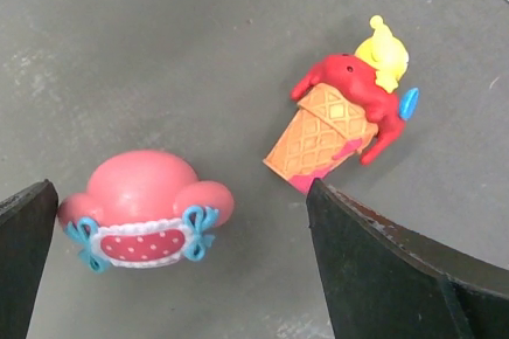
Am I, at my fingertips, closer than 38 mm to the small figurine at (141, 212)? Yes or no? Yes
